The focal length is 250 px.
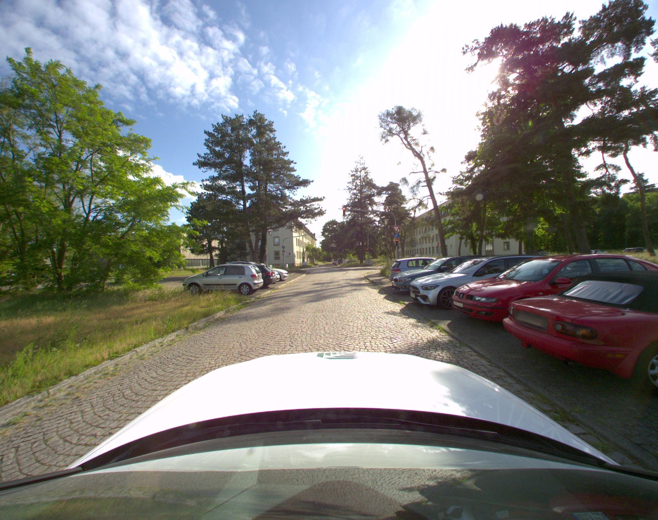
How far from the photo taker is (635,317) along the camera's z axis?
270cm

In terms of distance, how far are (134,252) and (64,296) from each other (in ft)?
9.19

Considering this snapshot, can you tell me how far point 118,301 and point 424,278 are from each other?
36.7 ft

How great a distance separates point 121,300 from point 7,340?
4.49m

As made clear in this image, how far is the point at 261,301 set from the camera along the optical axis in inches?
393

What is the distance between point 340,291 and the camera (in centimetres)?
1161

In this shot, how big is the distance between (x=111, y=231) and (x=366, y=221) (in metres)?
45.2

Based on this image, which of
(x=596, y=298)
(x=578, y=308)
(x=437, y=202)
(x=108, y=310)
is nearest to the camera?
(x=578, y=308)

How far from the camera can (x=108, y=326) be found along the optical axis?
245 inches

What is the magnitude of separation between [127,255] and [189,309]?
4489 mm

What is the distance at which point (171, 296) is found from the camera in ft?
33.7

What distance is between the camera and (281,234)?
200 feet

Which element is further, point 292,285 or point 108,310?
point 292,285

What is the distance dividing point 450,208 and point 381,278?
26000mm

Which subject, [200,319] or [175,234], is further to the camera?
[175,234]

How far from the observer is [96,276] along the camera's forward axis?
1030 centimetres

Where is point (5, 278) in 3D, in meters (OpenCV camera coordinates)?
(-13.09, 0.80, 9.83)

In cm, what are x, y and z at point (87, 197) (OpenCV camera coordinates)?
(-1100, -271, 1103)

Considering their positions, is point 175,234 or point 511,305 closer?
point 511,305

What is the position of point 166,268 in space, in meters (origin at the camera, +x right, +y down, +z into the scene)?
(-7.72, 0.47, 11.40)

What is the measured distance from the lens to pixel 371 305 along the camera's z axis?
799cm

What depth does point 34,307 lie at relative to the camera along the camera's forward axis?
8.19m

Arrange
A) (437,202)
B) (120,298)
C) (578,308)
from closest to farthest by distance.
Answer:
(578,308), (120,298), (437,202)
